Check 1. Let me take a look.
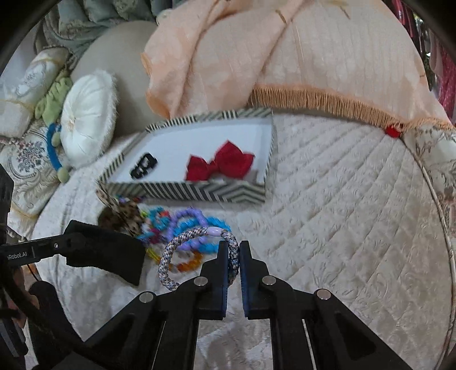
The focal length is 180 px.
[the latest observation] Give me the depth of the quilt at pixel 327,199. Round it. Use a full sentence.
The quilt at pixel 327,199 has a depth from the camera of 8 in.
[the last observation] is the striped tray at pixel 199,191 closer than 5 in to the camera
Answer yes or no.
No.
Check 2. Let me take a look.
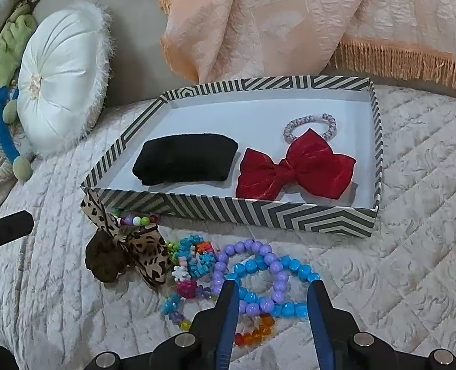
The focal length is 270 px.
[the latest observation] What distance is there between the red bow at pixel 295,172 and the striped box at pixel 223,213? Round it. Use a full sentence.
The direct distance between the red bow at pixel 295,172 and the striped box at pixel 223,213 works out to 3 in.
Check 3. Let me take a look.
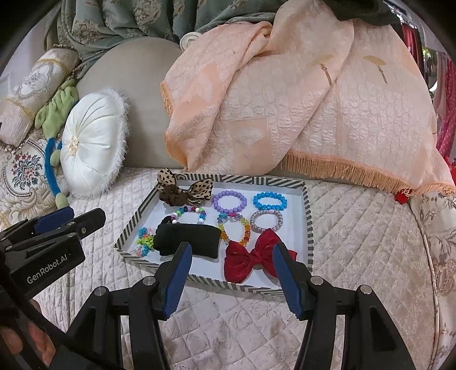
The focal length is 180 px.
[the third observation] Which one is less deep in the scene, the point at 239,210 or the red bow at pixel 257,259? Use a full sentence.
Between the point at 239,210 and the red bow at pixel 257,259, the one more in the foreground is the red bow at pixel 257,259.
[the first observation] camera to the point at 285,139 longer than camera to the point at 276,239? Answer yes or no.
Yes.
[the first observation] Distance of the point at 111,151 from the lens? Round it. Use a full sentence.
The point at 111,151 sits 19 in from the camera.
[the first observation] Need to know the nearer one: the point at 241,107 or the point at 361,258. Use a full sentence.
Of the two, the point at 241,107 and the point at 361,258, the one nearest the camera is the point at 361,258.
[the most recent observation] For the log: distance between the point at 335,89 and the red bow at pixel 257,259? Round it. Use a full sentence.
Going straight from the point at 335,89 to the red bow at pixel 257,259 covers 14 in.
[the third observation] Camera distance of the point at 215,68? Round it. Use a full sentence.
The distance from the camera to the point at 215,68 is 13 in.
